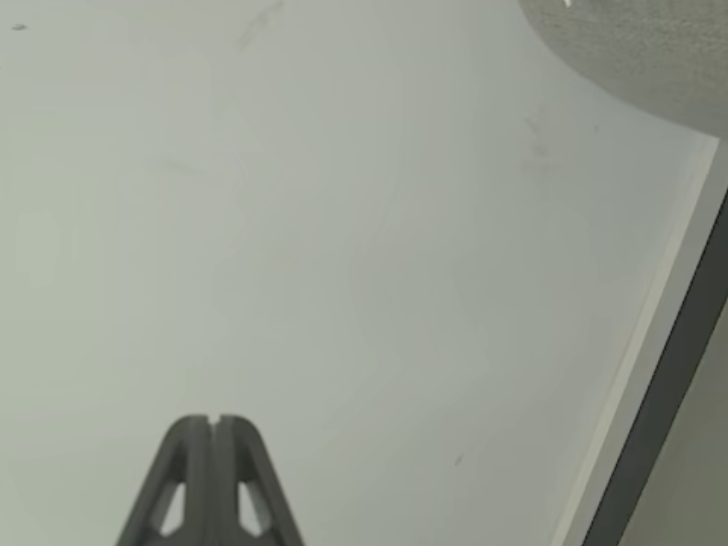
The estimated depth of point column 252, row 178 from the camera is 22 inches.
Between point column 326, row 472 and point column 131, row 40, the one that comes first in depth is point column 131, row 40.
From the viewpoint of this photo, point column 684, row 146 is 25 inches away.
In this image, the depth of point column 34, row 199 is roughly 21 inches.
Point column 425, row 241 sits 24 inches from the camera.
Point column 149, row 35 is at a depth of 20 inches.
